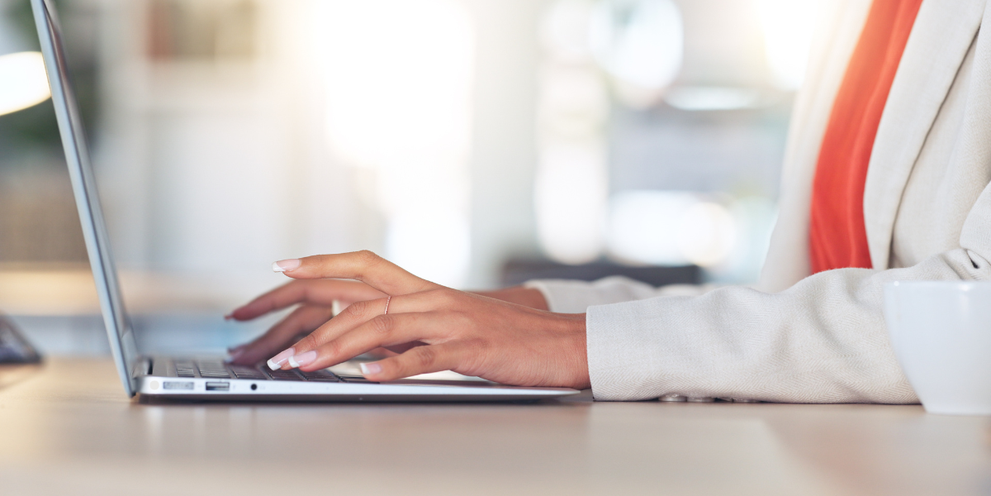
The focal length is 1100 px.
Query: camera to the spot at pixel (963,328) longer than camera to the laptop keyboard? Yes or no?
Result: no
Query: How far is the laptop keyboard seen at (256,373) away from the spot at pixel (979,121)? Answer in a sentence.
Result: The 3D distance between the laptop keyboard seen at (256,373) and the spot at pixel (979,121) comes to 0.41 m.
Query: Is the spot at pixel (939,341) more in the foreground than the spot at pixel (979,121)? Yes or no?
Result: yes
